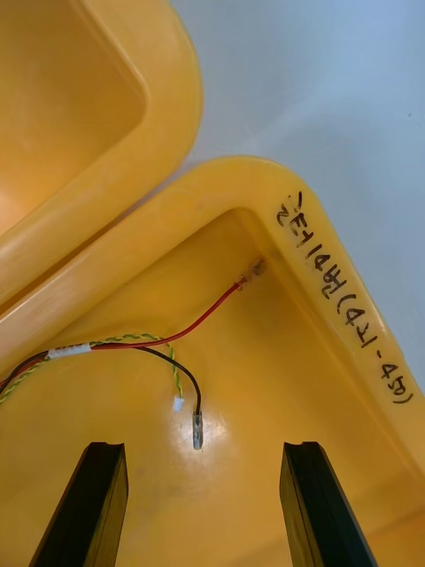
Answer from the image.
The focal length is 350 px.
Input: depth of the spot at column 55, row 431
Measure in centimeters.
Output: Roughly 20.4cm.
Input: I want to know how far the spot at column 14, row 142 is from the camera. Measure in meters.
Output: It's roughly 0.147m from the lens.
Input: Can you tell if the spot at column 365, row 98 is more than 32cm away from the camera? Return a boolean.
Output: False
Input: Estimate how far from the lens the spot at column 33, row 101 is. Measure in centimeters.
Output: About 14.3cm from the camera.
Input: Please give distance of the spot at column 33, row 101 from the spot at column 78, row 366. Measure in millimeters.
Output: I get 129mm.
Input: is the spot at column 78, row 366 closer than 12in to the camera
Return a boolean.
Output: True
